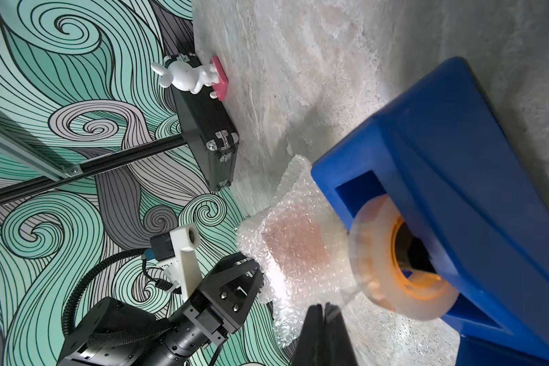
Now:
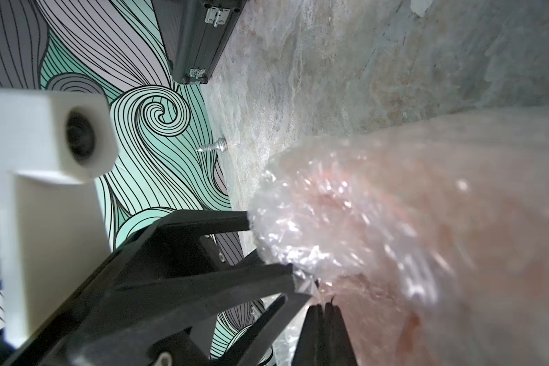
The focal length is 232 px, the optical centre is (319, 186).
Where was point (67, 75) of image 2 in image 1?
[153, 208]
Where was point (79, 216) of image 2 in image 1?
[191, 267]
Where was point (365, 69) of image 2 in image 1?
[286, 173]
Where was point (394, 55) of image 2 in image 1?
[291, 168]
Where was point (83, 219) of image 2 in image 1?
[192, 268]
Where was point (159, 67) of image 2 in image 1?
[201, 183]
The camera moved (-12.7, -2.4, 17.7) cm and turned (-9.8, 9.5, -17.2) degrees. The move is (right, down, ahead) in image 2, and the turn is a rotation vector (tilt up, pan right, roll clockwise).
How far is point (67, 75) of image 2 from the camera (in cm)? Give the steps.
Same point in image 1: (153, 208)
Lens distortion: small, but non-square pixels can throw off triangulation
Estimated depth ≈ 48.3 cm
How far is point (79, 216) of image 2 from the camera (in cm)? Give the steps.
Same point in image 1: (191, 267)
Lens distortion: small
Corrected for the turn = (191, 267) rotated by (9.8, -9.5, 17.2) degrees = (126, 182)
Shift in x = 126 - 79 = 47 px
Pixels from centre = 126 - 319 = -193 px
Depth = (focal length · move right - pixels from centre · move ahead) / shift = (232 · (-12.7) - (-193) · 17.7) / 47 = (-2946.4 - (-3416.1)) / 47 = 469.7 / 47 = 10.0 cm
